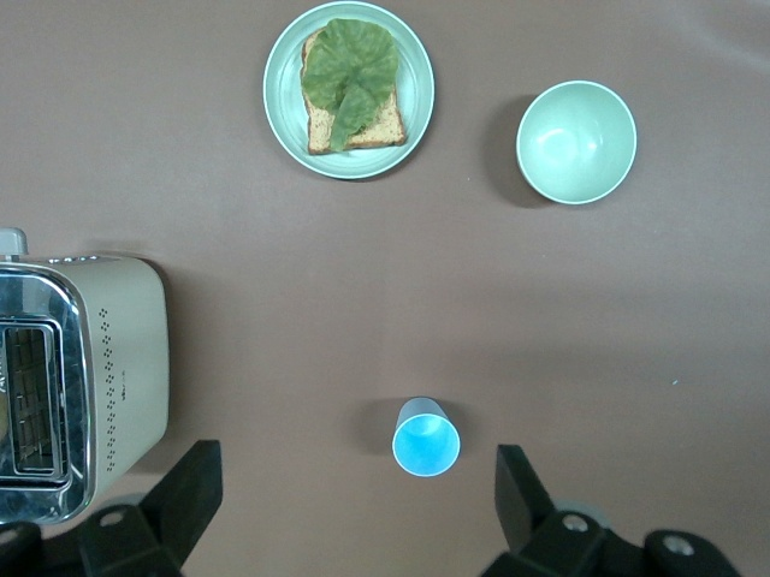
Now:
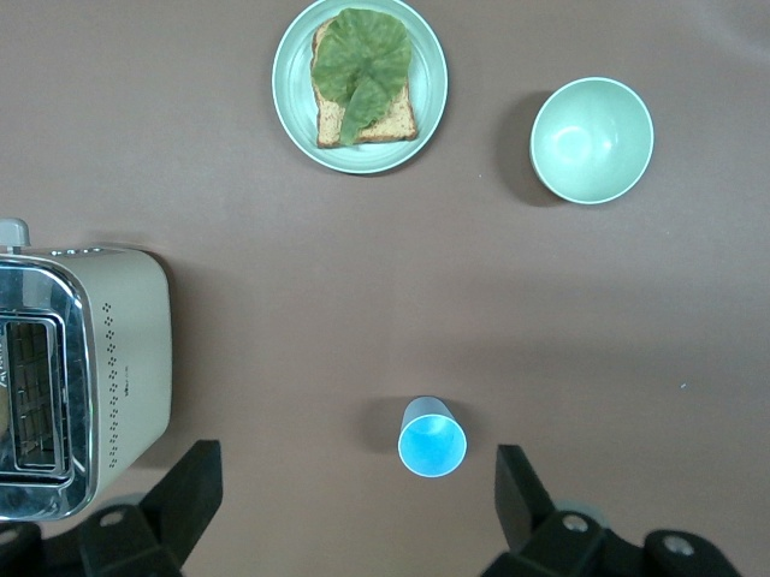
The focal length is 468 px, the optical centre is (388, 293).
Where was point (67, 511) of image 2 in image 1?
[66, 514]
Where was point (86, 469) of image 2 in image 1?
[83, 473]
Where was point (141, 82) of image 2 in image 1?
[135, 93]
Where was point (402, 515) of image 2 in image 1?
[399, 515]
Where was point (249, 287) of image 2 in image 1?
[244, 292]
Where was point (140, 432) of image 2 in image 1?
[137, 436]
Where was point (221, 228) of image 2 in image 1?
[216, 235]
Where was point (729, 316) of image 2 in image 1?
[718, 313]
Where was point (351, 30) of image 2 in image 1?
[339, 40]
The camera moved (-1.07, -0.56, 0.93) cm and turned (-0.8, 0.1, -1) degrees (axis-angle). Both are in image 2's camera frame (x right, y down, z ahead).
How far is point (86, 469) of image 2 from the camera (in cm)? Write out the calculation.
Same point in image 1: (83, 473)
Lens distortion: small
Corrected for the turn = (83, 473) rotated by (0.8, -0.1, 1) degrees = (80, 460)
Shift in y = 460 - 469 = -9 px, too small to triangulate
Estimated depth ≈ 43.3 cm
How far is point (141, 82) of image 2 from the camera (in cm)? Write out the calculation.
Same point in image 1: (135, 93)
Lens distortion: small
Corrected for the turn = (135, 93) rotated by (0.8, -0.1, 1) degrees = (136, 81)
Shift in x = 136 - 141 = -5 px, too small to triangulate
Estimated depth ≈ 54.7 cm
